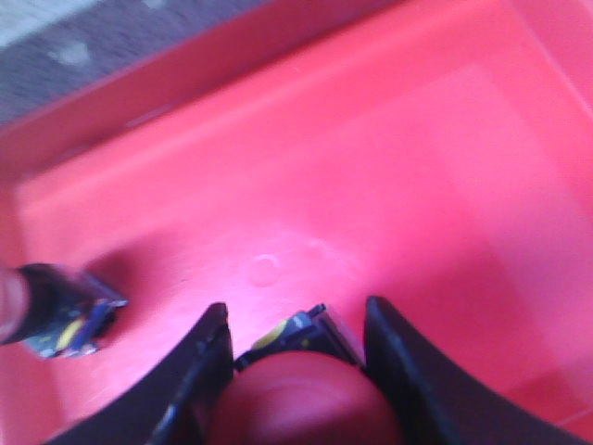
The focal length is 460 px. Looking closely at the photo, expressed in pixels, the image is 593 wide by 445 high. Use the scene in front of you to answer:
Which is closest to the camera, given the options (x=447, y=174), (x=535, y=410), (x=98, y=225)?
(x=535, y=410)

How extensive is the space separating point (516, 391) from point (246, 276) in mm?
125

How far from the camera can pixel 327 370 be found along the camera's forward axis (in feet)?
0.283

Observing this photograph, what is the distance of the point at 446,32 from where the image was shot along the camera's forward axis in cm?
23.5

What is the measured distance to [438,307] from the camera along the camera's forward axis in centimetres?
20.2

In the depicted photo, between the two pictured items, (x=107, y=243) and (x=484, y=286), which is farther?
(x=107, y=243)

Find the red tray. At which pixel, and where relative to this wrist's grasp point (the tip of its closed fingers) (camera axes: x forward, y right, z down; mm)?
(372, 166), offset (107, 35, -54)

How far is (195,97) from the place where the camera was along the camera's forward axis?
9.72 inches

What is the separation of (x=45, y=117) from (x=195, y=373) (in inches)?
7.03

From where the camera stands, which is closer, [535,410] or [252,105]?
[535,410]

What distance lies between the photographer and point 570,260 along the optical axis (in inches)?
7.81

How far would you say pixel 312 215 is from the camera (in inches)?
8.73

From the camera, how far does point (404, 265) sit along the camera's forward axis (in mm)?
209

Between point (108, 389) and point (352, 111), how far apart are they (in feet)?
0.581

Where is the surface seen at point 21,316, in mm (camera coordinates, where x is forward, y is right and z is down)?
(173, -102, 39)

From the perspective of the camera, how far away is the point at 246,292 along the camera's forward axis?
0.218 metres

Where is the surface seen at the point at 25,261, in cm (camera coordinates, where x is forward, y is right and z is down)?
(23.7, -13.8, 2.6)

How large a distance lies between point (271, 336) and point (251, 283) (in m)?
0.109

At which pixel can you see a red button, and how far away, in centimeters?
(301, 398), 8.2 centimeters
